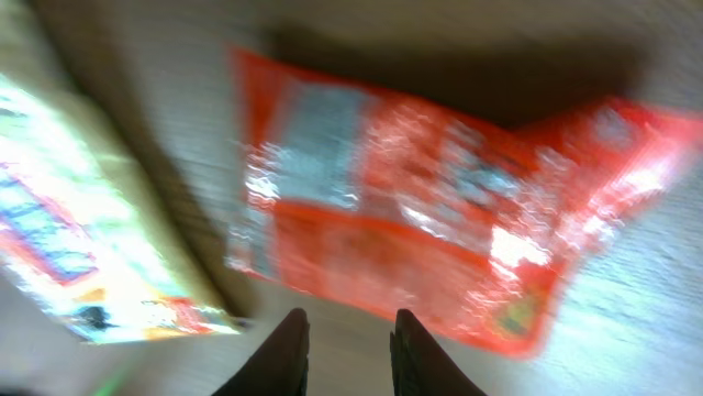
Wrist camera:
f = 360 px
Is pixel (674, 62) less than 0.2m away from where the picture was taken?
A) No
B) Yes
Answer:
B
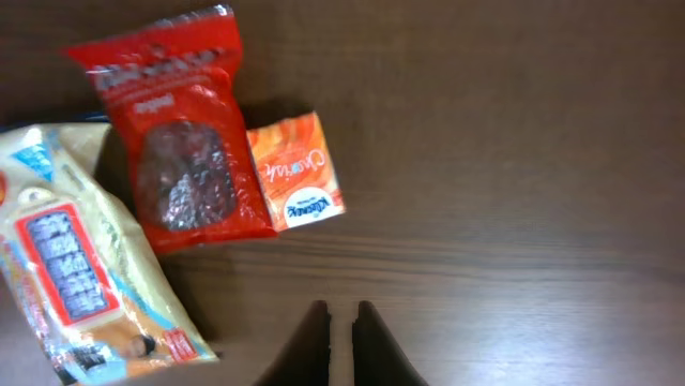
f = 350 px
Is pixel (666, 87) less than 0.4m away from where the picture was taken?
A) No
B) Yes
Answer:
B
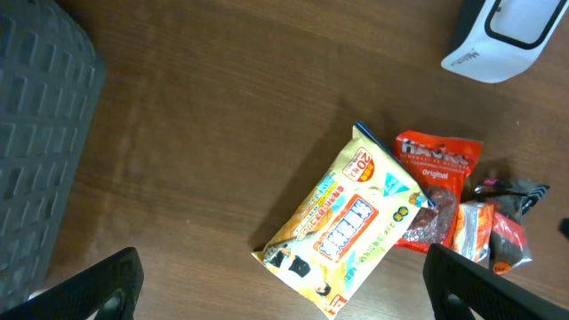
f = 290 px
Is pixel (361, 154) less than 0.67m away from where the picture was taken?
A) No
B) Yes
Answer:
B
